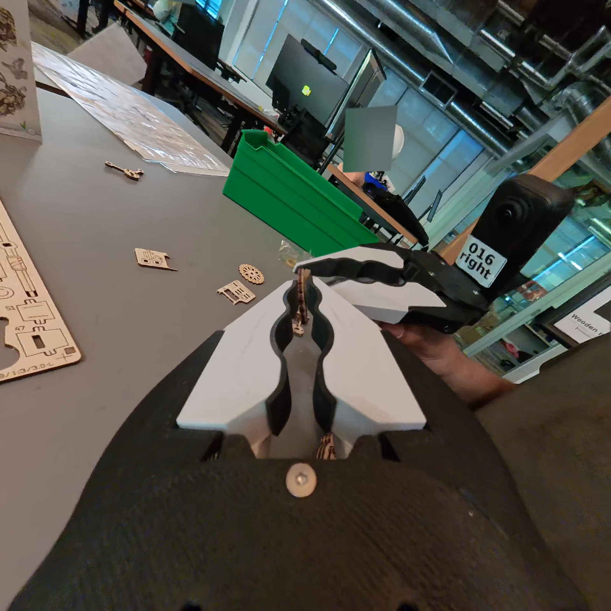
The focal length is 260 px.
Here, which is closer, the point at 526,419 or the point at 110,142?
the point at 526,419

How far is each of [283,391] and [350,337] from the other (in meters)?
0.032

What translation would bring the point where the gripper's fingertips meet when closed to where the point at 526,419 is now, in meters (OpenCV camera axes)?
(0.172, 0.103, 0.046)

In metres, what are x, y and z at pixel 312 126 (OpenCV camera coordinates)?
(0.076, -1.981, 2.841)

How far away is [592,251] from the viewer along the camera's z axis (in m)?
4.234

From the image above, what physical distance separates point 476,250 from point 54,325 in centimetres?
30.1

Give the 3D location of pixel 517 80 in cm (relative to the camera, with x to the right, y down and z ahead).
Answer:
(304.0, -321.8, 367.4)

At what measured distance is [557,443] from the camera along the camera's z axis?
166 millimetres

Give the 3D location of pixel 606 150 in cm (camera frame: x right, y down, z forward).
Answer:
(312.5, -160.3, 266.0)

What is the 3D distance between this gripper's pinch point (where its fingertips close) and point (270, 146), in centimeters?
53.8

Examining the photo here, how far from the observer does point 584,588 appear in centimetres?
11.6

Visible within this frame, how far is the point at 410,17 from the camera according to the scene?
148.40 inches

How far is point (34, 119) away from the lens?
0.247 meters

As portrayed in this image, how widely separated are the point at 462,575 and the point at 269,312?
8.5 centimetres

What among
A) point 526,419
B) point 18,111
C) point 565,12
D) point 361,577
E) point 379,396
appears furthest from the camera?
point 565,12

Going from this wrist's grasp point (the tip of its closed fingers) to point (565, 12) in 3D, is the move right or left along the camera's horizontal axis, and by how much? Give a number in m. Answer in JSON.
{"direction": "right", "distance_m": 2.661}

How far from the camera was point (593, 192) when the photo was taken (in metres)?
3.922

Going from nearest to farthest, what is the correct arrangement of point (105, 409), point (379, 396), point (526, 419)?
point (379, 396) → point (105, 409) → point (526, 419)

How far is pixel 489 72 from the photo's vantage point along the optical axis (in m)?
3.780

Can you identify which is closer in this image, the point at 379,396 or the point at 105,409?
the point at 379,396

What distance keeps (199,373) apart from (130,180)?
33.1 cm

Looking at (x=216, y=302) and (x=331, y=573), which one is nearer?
(x=331, y=573)

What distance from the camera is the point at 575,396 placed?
190 millimetres

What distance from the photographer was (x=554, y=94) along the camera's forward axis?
3.143m

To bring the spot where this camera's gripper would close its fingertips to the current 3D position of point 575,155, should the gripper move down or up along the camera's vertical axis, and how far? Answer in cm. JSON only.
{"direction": "up", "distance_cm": 114.6}

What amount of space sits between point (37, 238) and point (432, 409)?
0.263m

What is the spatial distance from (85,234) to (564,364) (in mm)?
430
